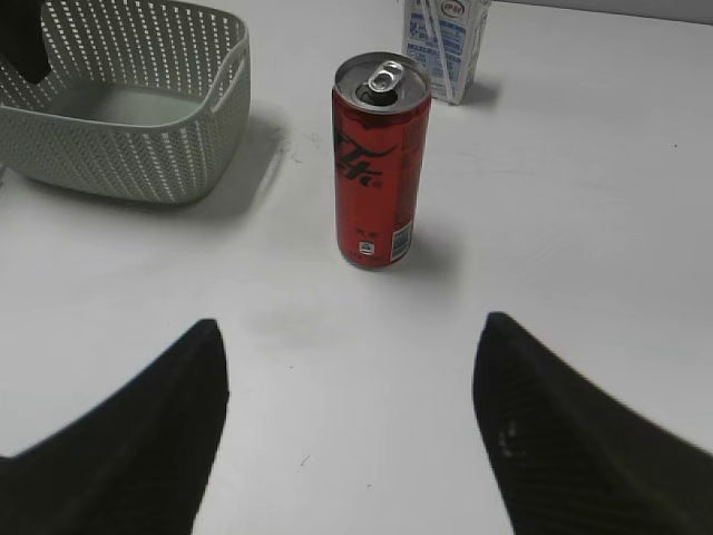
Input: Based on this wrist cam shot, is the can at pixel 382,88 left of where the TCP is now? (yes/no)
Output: No
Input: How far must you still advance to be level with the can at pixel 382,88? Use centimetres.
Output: 20.0 centimetres
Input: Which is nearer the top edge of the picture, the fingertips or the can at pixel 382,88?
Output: The can at pixel 382,88
